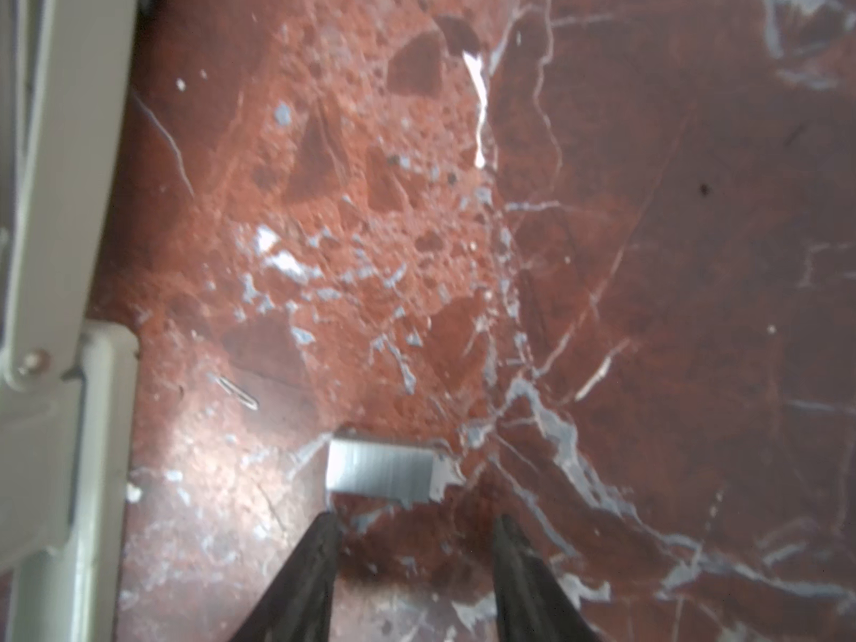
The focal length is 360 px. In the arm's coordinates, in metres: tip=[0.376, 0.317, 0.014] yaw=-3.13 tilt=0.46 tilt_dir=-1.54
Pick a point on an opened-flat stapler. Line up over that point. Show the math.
Opened-flat stapler: pixel (50, 267)
Spot straight below the gripper: (406, 522)
Error right in the picture ≈ -0.070 m
Error up in the picture ≈ 0.061 m
Picture right, in the arm's axes = (cos(yaw), sin(yaw)) = (cos(-3.13), sin(-3.13)) = (-1.000, -0.012)
Picture up, in the arm's axes = (-sin(yaw), cos(yaw)) = (0.012, -1.000)
Move = error right · picture right + error up · picture up = -0.070 · (-1.000, -0.012) + 0.061 · (0.012, -1.000) = (0.071, -0.060) m
Goal = tip + move = (0.376, 0.317) + (0.071, -0.060) = (0.447, 0.257) m
Distance to move = √(0.071² + (-0.060)²) = 0.093 m
Lined up to begin with (within 0.02 m)? 0.093 ≥ 0.02, so no
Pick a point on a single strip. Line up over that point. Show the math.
Single strip: pixel (381, 471)
Spot straight below the gripper: (406, 522)
Error right in the picture ≈ -0.007 m
Error up in the picture ≈ 0.013 m
Picture right, in the arm's axes = (cos(yaw), sin(yaw)) = (cos(-3.13), sin(-3.13)) = (-1.000, -0.012)
Picture up, in the arm's axes = (-sin(yaw), cos(yaw)) = (0.012, -1.000)
Move = error right · picture right + error up · picture up = -0.007 · (-1.000, -0.012) + 0.013 · (0.012, -1.000) = (0.007, -0.013) m
Goal = tip + move = (0.376, 0.317) + (0.007, -0.013) = (0.383, 0.304) m
Distance to move = √(0.007² + (-0.013)²) = 0.015 m
Lined up to begin with (within 0.02 m)? 0.015 < 0.02, so yes
